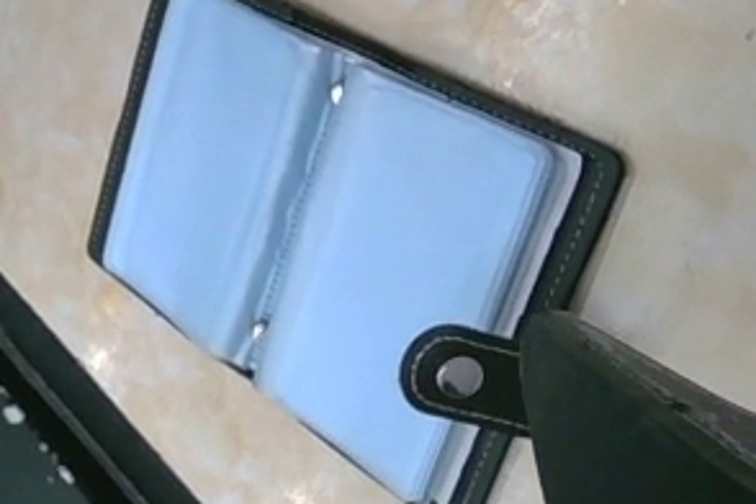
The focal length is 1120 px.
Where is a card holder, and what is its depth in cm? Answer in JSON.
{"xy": [345, 204], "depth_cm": 29.1}
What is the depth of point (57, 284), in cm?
39.0
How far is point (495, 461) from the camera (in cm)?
26.7
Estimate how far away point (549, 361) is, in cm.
13.7
